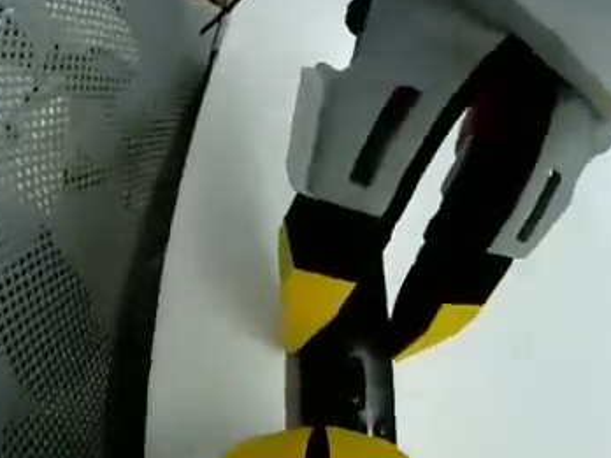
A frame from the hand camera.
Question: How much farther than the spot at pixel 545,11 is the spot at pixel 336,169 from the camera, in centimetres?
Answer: 4.4 cm

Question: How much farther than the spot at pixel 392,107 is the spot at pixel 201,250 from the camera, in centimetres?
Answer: 7.0 cm

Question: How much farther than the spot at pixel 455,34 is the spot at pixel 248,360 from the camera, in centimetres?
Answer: 7.3 cm

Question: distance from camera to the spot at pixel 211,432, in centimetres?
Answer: 12.2 cm

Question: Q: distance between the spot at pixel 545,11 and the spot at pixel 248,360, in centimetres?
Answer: 14.6 cm

